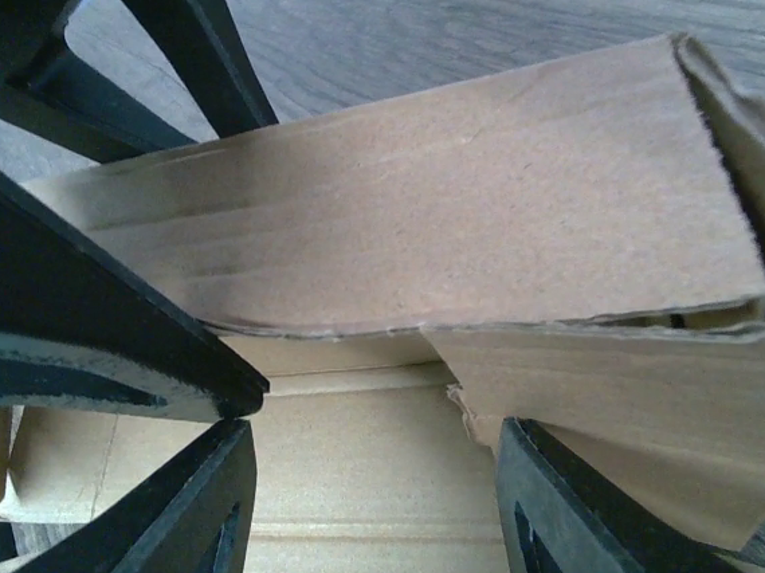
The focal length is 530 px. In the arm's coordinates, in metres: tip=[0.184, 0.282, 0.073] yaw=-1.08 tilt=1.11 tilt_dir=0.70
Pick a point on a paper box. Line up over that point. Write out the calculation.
Paper box: pixel (537, 228)
Where the gripper would land: (460, 512)
Error right in the picture ≈ 0.036 m
Error up in the picture ≈ 0.015 m
Picture right, in the arm's axes = (cos(yaw), sin(yaw)) = (cos(-1.08), sin(-1.08)) = (0.471, -0.882)
Picture up, in the arm's axes = (-sin(yaw), cos(yaw)) = (0.882, 0.471)
Move = error right × picture right + error up × picture up = 0.036 × (0.471, -0.882) + 0.015 × (0.882, 0.471) = (0.030, -0.025) m
New position = tip + move = (0.184, 0.282) + (0.030, -0.025) = (0.214, 0.257) m
Length of the move = √(0.030² + (-0.025)²) = 0.039 m
Already lined up (within 0.02 m)? 0.039 ≥ 0.02, so no
